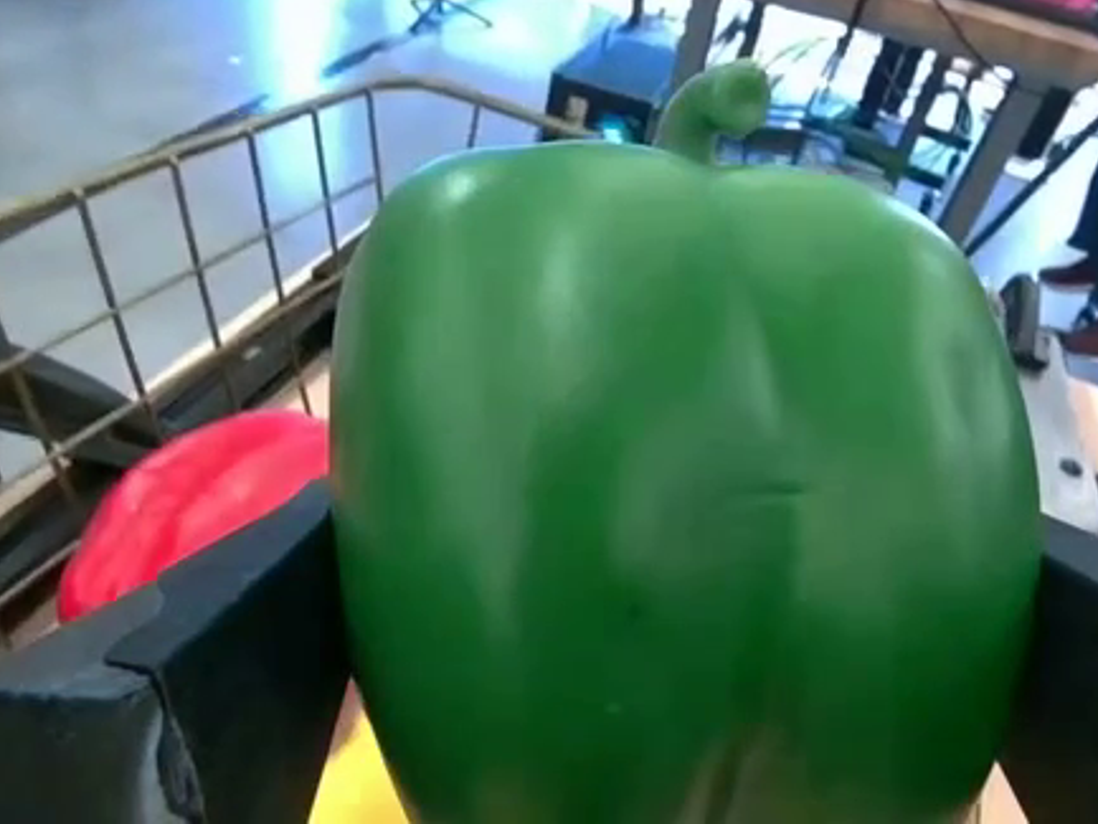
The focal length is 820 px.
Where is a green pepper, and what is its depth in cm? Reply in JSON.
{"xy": [683, 467], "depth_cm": 7.0}
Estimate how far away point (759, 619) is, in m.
0.070
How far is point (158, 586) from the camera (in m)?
0.074
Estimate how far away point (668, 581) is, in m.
0.070
